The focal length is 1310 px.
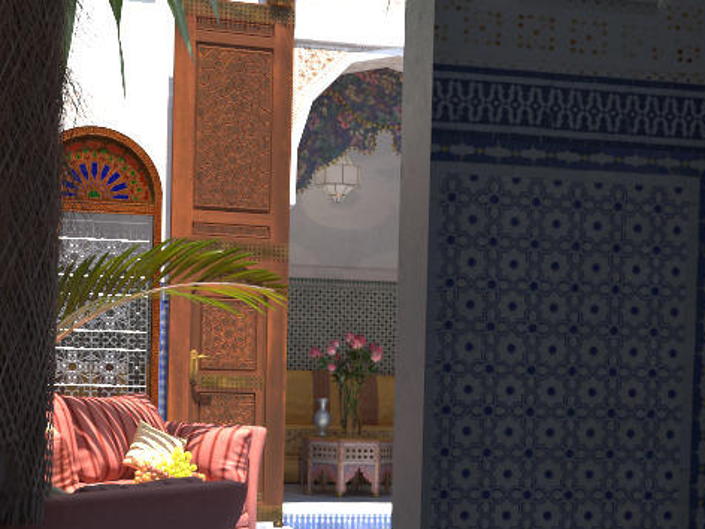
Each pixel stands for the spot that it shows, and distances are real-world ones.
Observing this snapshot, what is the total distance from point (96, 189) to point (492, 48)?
4681mm

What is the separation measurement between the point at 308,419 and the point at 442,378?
6737 millimetres

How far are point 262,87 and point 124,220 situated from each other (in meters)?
2.47

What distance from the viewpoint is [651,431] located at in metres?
1.84

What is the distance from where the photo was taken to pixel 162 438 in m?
5.31

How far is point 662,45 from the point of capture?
1886 millimetres

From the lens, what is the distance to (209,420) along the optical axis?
245 inches

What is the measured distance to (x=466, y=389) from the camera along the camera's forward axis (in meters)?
1.79

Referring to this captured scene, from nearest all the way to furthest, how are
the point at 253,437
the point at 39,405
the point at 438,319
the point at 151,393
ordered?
1. the point at 438,319
2. the point at 39,405
3. the point at 253,437
4. the point at 151,393

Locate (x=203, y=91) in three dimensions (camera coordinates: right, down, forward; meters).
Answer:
(-0.70, -0.80, 6.32)

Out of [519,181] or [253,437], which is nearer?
[519,181]

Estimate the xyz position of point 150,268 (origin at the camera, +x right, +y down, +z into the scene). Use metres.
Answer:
(-0.84, 0.02, 5.50)

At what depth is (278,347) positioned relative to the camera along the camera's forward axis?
6332 millimetres

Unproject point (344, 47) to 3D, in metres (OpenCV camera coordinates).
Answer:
(-0.04, -1.05, 6.58)

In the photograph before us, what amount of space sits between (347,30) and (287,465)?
2.78 m

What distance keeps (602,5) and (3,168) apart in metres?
0.92

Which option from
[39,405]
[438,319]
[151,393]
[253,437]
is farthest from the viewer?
[151,393]

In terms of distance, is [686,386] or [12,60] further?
[12,60]

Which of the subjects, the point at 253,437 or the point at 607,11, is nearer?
the point at 607,11

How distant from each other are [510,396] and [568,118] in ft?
1.29

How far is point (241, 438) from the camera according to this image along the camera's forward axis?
5.30 meters

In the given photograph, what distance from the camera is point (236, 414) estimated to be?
6.26 metres

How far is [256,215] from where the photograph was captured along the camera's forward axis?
6.35 metres
